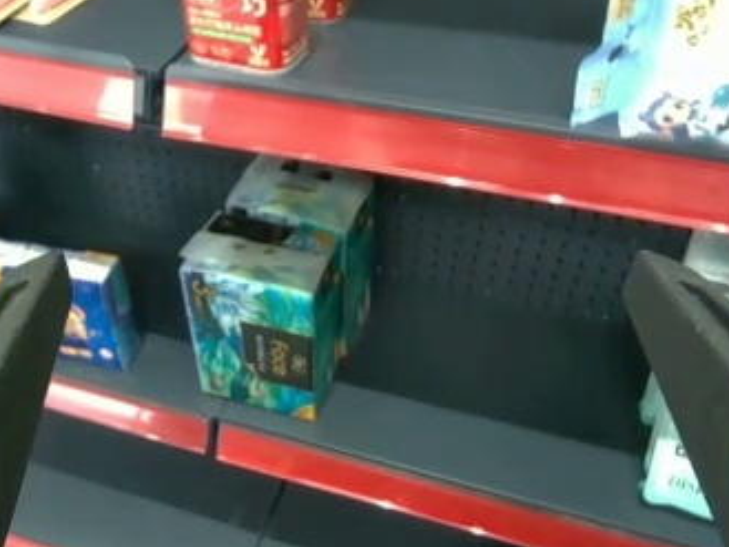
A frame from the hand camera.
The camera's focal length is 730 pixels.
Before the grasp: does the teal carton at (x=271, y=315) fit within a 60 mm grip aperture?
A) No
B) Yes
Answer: A
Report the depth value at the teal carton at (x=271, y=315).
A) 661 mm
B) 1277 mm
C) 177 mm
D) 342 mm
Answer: A
